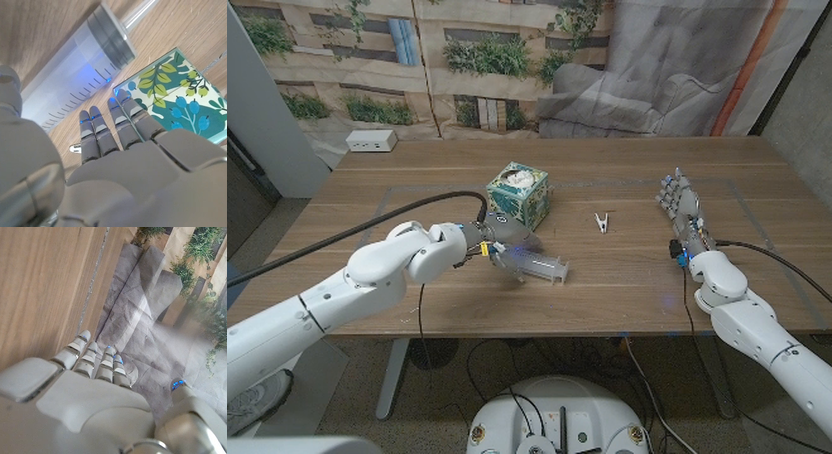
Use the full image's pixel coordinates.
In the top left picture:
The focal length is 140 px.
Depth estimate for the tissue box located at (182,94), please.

0.183 m

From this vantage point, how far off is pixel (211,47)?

0.254 m

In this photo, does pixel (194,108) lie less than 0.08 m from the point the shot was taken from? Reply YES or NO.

NO

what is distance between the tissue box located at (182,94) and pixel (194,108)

0.021 m

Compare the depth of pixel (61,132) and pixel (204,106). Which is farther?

pixel (61,132)

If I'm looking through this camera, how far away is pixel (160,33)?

0.177 m

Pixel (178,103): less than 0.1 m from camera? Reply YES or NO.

NO

